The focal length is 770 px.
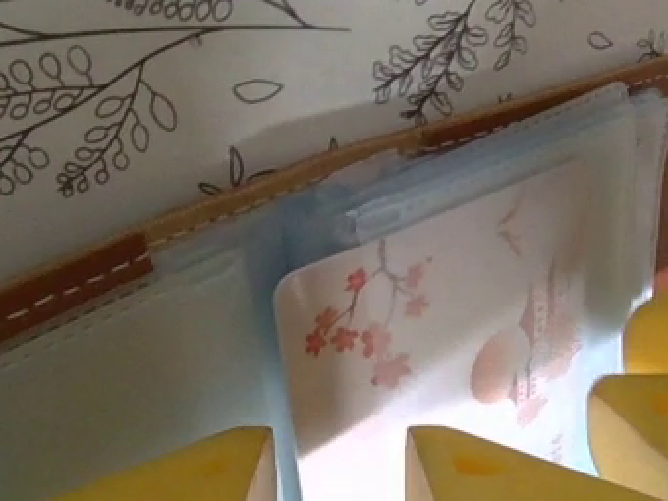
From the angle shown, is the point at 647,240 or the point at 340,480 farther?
the point at 647,240

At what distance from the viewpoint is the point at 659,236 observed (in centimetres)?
13.9

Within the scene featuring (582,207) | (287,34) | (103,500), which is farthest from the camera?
(582,207)

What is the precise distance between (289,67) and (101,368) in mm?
43

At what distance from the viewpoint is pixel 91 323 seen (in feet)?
0.285

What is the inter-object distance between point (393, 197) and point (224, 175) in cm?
2.2

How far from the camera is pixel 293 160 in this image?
0.103 m

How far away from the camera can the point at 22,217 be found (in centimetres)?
8.7

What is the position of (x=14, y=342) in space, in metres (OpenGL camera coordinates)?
(-0.035, -0.010, -0.084)

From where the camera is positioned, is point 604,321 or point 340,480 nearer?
point 340,480

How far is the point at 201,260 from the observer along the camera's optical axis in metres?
0.091

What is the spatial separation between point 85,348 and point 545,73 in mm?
80

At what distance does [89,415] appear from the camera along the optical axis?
0.290 feet

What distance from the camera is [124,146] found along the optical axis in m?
0.090

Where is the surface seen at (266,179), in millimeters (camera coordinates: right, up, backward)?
(-9, 9, -100)

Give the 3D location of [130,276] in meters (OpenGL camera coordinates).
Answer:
(-0.024, -0.003, -0.089)

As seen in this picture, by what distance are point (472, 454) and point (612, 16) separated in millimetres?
78

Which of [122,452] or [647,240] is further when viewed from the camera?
[647,240]

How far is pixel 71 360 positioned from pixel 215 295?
0.69 inches

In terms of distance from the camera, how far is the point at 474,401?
117 millimetres

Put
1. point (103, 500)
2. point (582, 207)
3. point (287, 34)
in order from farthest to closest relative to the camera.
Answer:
point (582, 207) > point (287, 34) > point (103, 500)

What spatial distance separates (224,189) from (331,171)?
0.015 m

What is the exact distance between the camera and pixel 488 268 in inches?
4.35
